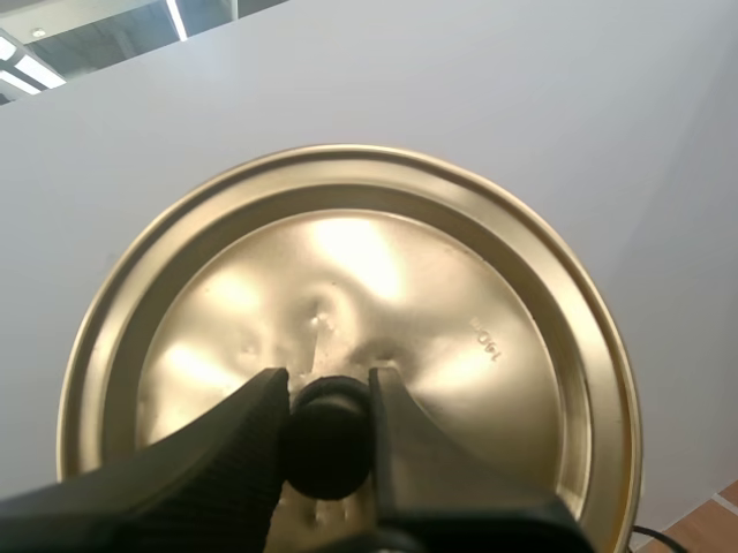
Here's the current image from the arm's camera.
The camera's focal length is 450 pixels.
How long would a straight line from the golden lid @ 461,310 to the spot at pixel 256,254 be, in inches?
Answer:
2.8in
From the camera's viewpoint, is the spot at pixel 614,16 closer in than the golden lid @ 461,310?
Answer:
No
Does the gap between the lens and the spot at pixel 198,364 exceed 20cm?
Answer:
No
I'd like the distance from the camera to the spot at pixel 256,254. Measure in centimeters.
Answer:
15.1cm
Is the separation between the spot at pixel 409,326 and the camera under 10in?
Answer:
Yes
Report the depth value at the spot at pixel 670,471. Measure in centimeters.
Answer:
61.8cm
